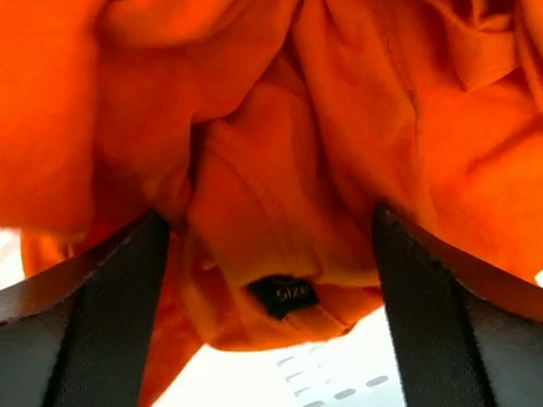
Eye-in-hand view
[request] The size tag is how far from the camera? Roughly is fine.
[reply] Roughly 14 cm from the viewpoint.
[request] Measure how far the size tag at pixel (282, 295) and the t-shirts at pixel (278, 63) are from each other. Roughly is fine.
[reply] Straight line: 7 cm.
